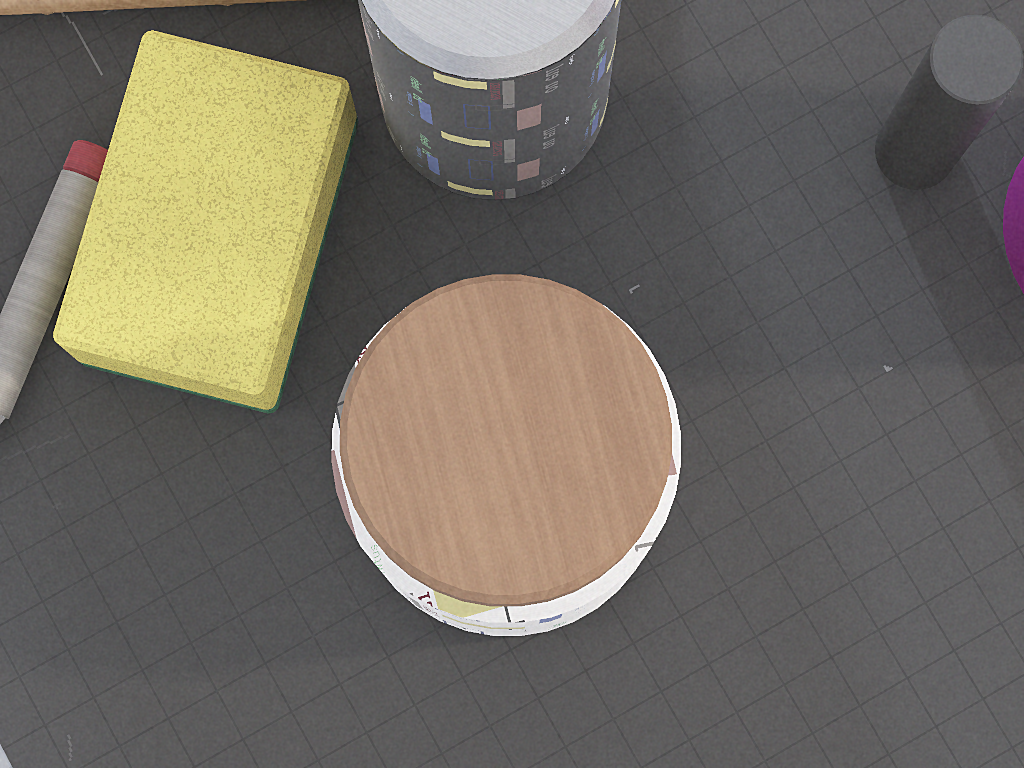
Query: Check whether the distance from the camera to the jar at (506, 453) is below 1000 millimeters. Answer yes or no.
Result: Yes
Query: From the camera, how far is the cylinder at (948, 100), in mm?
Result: 537 millimeters
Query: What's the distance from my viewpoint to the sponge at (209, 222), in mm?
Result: 578 millimeters
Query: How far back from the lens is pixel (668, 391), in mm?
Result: 532 millimeters
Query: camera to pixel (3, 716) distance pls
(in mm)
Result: 593 millimeters
